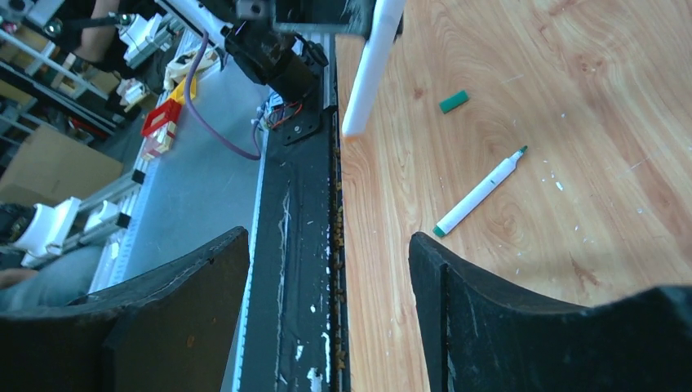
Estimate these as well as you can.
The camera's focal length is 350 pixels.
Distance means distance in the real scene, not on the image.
**How much is the distance from pixel (x=155, y=46) to pixel (x=157, y=113)? No need to be exact. Spell it out.**
Five hundred eighty-two millimetres

**how far away is pixel (x=453, y=89) from pixel (x=221, y=195)
No need to be exact. Spell it out.**
Three hundred eighty-two millimetres

**Guess how far pixel (x=453, y=89) is from the lens. No need to be exact. Spell it out.**
Three hundred ninety-five millimetres

**Can you tell if pixel (x=367, y=160) is more than 680 millimetres away from the camera? Return a boolean.**
False

